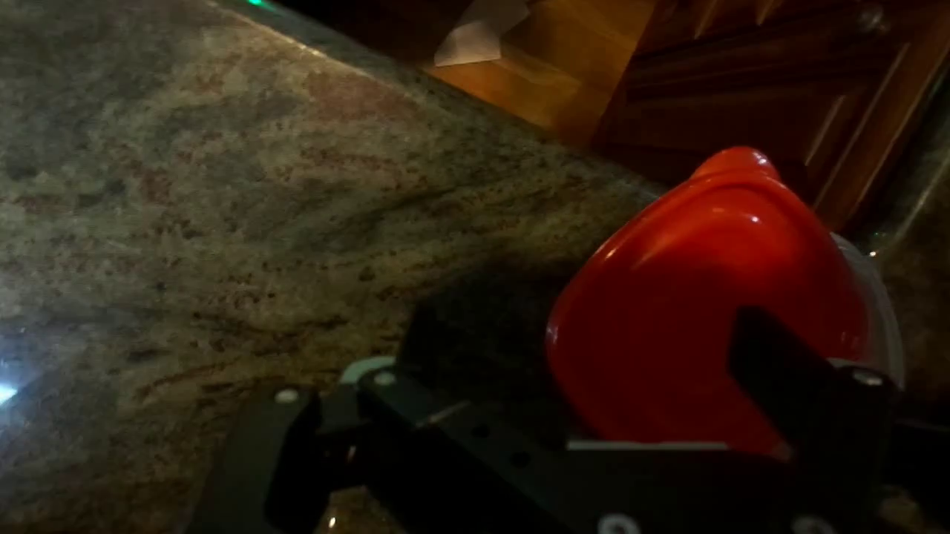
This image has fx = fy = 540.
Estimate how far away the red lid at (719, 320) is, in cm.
28.0
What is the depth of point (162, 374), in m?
0.354
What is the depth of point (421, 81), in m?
0.332
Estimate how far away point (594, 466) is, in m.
0.088
